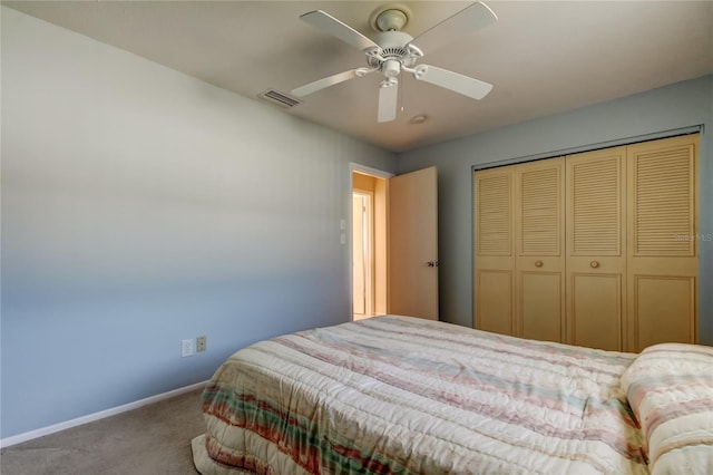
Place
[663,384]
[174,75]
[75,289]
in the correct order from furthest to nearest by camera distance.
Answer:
1. [174,75]
2. [75,289]
3. [663,384]

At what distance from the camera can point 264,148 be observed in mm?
2756

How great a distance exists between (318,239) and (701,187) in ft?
9.65

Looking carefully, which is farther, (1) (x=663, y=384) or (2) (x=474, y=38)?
(2) (x=474, y=38)

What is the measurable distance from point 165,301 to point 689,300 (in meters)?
3.66

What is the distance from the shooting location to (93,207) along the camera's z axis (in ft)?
6.29

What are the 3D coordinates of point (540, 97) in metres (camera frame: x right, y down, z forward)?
(1.46, -1.11, 2.59)

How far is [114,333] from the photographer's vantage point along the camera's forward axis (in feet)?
6.48

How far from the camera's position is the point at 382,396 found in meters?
1.04

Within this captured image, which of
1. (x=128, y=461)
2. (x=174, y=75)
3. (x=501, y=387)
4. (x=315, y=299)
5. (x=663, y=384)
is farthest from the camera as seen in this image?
(x=315, y=299)

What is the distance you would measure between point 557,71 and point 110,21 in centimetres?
273

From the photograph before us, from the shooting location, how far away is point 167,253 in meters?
2.20

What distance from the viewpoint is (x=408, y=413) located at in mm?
930

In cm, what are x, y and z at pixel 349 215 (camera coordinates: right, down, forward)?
(-8, -23, 343)

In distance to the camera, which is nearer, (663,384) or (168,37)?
(663,384)

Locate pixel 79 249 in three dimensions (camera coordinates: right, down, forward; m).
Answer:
(-1.58, 0.07, 1.87)

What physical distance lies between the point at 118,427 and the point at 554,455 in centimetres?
217

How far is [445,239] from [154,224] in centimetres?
273

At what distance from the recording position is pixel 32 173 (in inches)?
68.2

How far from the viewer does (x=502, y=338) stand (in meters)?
1.71

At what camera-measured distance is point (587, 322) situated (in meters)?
2.74

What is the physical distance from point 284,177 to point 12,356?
2008 millimetres
